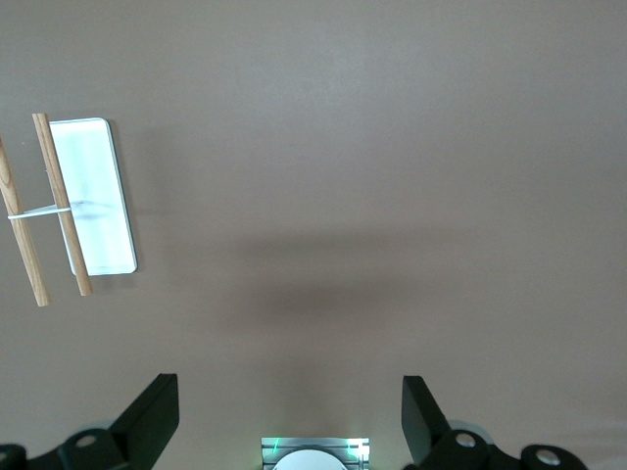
* **further back: the surface at <217, 259> or the rack at <65, 208>:** The surface at <217, 259>
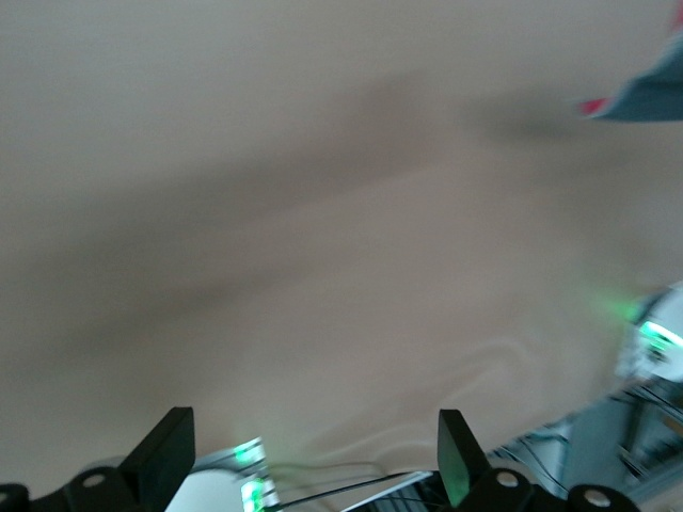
* **further back: the surface at <523, 163> or the surface at <138, 32>:** The surface at <523, 163>
